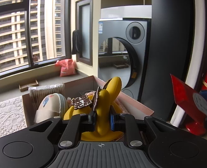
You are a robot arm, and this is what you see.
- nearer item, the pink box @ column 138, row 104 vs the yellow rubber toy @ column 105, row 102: the yellow rubber toy
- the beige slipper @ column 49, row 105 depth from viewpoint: 16.8 centimetres
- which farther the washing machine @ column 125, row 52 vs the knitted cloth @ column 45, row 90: the washing machine
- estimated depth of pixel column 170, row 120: 90.9 centimetres
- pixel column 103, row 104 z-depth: 12.1 centimetres
